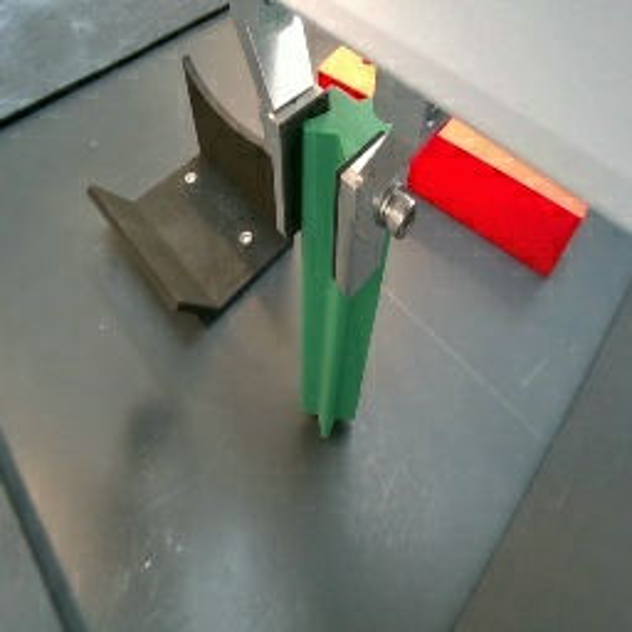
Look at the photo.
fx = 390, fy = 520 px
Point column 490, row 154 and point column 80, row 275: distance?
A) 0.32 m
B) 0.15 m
A)
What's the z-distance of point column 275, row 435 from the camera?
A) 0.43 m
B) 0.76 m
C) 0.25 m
C)
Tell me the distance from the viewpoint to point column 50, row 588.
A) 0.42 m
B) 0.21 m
B)
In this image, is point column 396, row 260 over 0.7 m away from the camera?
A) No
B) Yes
A)
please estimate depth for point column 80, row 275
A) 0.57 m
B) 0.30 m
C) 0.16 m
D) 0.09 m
B)
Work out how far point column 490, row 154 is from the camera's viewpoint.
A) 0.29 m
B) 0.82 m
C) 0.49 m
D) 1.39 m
A)
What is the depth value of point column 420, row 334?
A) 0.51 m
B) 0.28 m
B)
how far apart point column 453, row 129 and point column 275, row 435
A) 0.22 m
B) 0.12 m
A)
